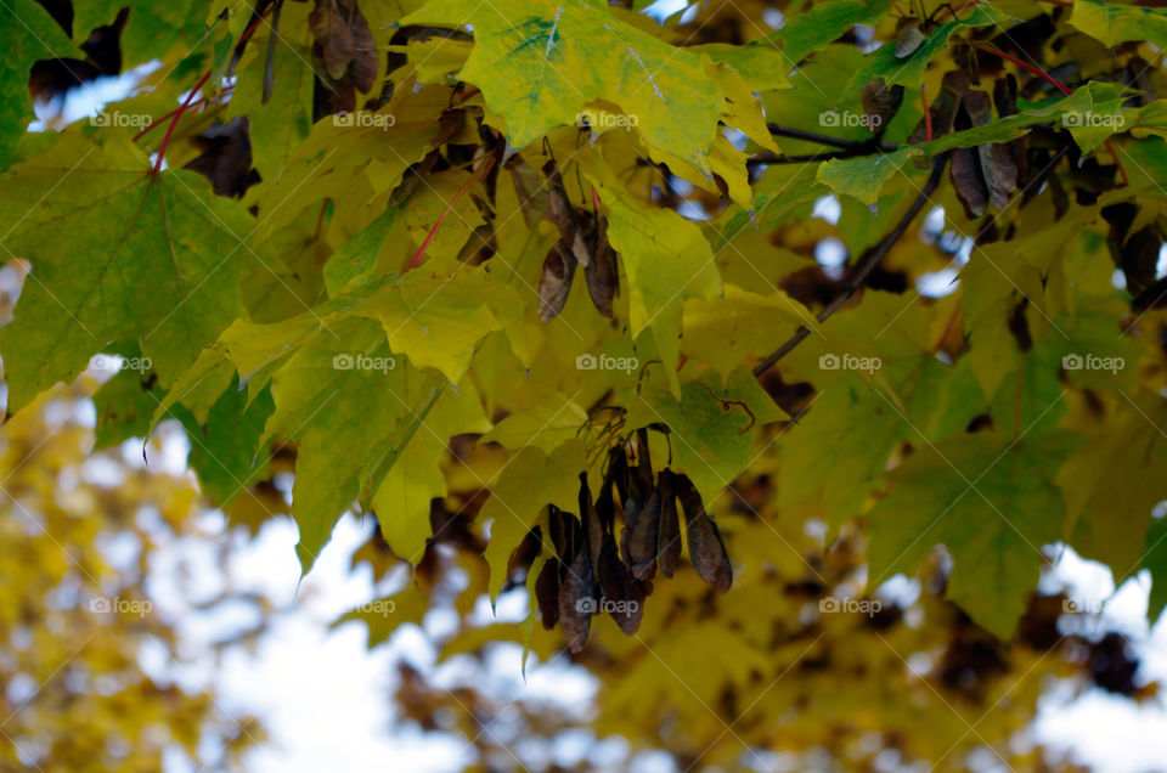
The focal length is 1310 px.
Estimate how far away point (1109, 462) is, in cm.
54.5
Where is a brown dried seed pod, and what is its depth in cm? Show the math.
Position in the image: (704, 540)
Opposite edges: (681, 475), (723, 592)
Size in the image = √((723 - 681)² + (592 - 475)²) = 124 px
Real size ≈ 4.1 cm
Distance = focal length · real size / size in the image = 1310 · 4.1 / 124 = 43.3 cm
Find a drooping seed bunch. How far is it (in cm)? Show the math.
Position in the image: (637, 553)
Opposite edges: (542, 619), (691, 485)
Size in the image = √((691 - 542)² + (619 - 485)²) = 200 px
Real size ≈ 6.6 cm
Distance = focal length · real size / size in the image = 1310 · 6.6 / 200 = 43.2 cm
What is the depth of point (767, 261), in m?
0.554
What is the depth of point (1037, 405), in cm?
60.7
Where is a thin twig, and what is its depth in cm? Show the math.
Position in the image: (861, 267)
Opposite edges: (759, 374), (946, 153)
Size in the image = √((946 - 759)² + (374 - 153)²) = 289 px
Real size ≈ 11.5 cm
Distance = focal length · real size / size in the image = 1310 · 11.5 / 289 = 52.1 cm
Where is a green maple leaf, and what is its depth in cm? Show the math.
Position in the image: (344, 421)
Opposite edges: (303, 571), (371, 321)
Size in the image = √((371 - 303)² + (571 - 321)²) = 259 px
Real size ≈ 8.0 cm
Distance = focal length · real size / size in the image = 1310 · 8.0 / 259 = 40.5 cm
